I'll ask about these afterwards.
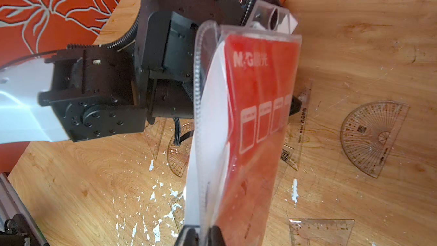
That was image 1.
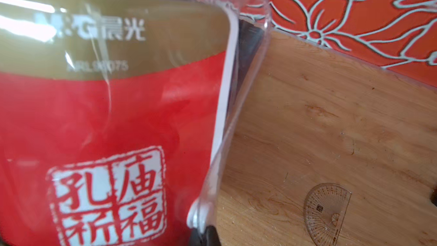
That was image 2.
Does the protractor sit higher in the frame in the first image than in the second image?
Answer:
yes
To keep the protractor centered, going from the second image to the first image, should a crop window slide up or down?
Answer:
up
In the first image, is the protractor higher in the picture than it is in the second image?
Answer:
yes
